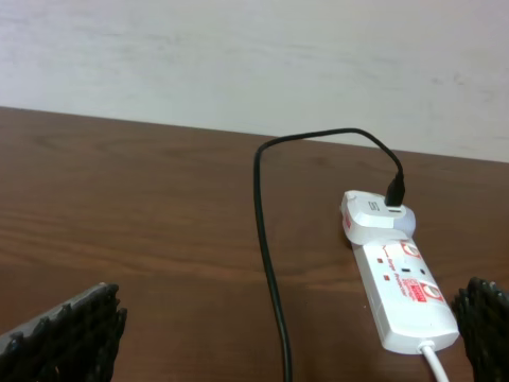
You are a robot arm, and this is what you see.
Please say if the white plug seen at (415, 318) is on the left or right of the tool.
right
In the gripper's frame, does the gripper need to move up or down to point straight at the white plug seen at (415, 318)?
down
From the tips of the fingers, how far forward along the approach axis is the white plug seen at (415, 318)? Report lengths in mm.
133
